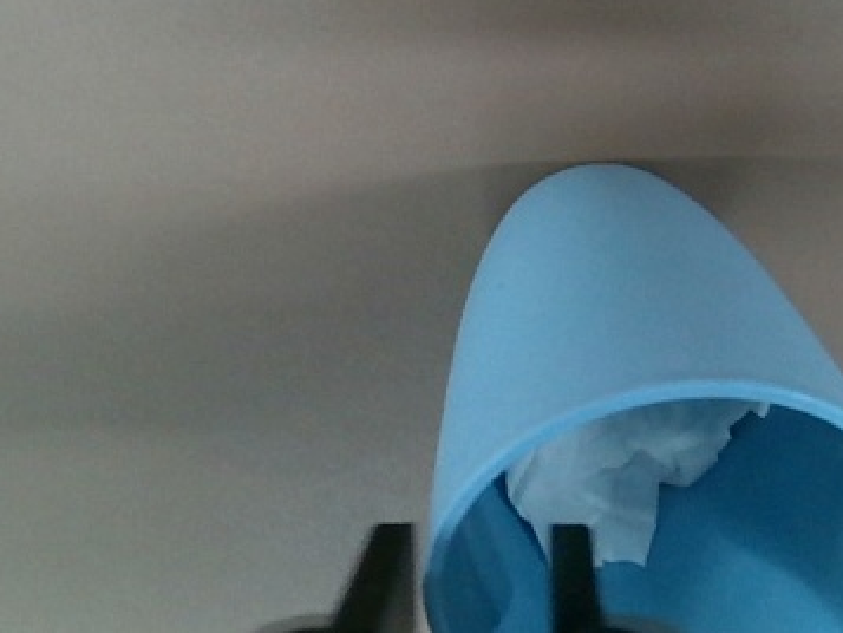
Prompt: the move, not forward, that aims the claw at the blue cup in centimetres?
Response: Move 2.4 cm to the right and 5.0 cm up to align with the blue cup.

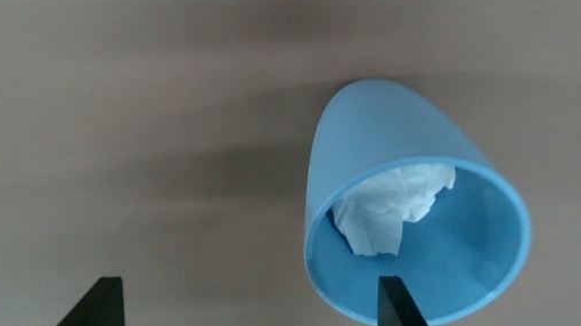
Prompt: the move, not forward, that aims the claw at the blue cup in centimetres?
Response: Move 9.1 cm to the right and 0.0 cm up to align with the blue cup.

